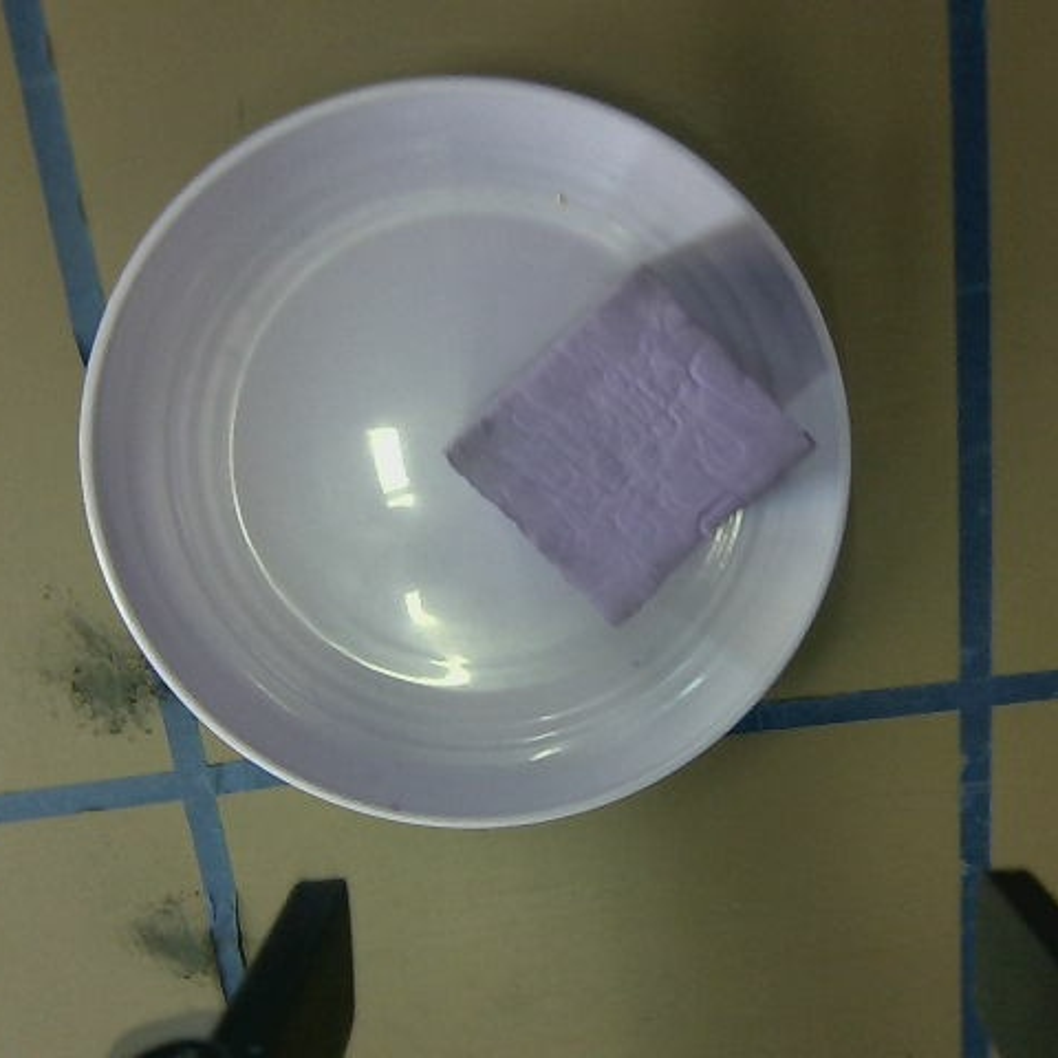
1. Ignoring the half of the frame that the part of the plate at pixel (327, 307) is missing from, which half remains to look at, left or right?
left
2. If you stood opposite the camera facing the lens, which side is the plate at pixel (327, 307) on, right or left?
right
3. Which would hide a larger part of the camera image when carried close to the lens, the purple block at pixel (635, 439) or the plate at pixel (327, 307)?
the plate
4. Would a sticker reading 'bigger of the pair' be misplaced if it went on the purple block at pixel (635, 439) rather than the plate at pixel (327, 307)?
yes
